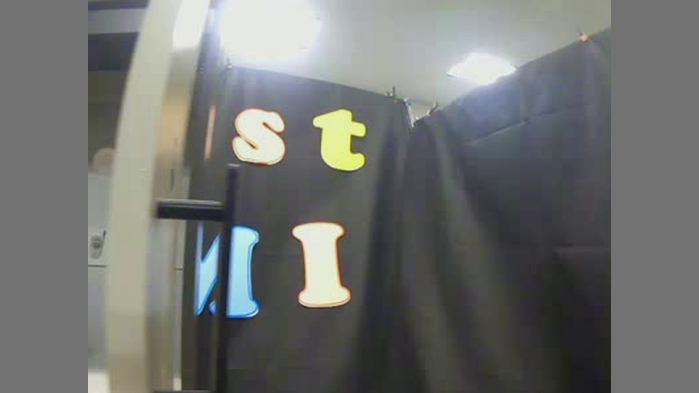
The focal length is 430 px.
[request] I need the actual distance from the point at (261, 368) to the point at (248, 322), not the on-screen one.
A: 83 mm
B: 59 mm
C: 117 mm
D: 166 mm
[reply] D
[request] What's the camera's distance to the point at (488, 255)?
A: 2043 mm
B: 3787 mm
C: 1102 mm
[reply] C
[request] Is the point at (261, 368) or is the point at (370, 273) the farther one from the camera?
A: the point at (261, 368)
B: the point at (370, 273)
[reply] B
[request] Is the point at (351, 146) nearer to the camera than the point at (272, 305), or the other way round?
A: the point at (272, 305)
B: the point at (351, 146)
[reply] A
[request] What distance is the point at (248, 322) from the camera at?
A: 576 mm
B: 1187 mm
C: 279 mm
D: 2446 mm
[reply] B
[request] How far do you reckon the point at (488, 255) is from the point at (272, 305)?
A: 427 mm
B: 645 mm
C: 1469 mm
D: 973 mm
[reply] B
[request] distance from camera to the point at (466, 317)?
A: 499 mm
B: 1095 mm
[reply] B
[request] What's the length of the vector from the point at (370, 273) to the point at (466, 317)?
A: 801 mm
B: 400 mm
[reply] B
